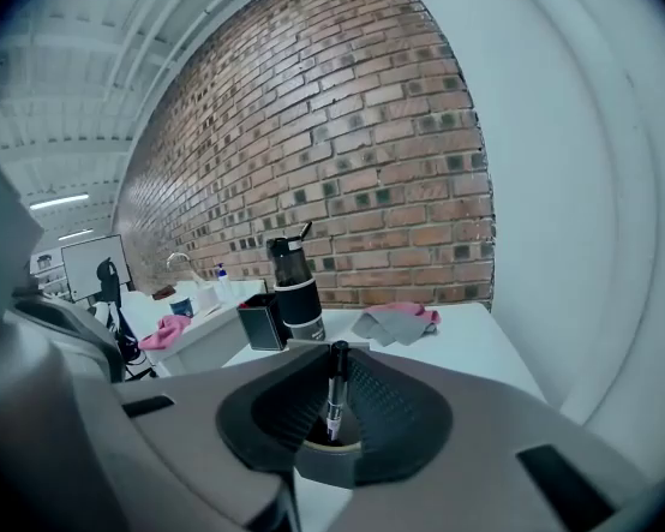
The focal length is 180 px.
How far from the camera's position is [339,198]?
1.781 feet

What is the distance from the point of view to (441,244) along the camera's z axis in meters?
0.456

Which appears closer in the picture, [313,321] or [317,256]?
[313,321]

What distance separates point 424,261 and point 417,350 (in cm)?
26.9

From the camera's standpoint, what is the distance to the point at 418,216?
1.516 feet

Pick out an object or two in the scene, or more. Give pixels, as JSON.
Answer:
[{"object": "pen holder", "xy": [328, 456]}]

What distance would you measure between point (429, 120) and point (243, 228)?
31.27 inches

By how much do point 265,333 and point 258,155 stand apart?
0.639 metres

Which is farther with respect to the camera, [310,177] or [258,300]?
[310,177]

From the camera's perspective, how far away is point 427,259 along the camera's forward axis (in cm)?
48.3

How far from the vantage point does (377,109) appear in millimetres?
415

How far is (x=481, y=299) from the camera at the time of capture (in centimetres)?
44.0

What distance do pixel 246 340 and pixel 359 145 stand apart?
779 millimetres

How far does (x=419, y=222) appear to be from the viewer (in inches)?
18.34

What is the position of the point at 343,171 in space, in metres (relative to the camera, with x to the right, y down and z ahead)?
(0.032, -0.289, 0.511)

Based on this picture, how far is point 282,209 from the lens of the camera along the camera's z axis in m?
0.640

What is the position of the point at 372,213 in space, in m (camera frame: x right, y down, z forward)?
(0.118, -0.157, 0.514)

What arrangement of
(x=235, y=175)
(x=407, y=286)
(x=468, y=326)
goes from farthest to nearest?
(x=235, y=175)
(x=407, y=286)
(x=468, y=326)
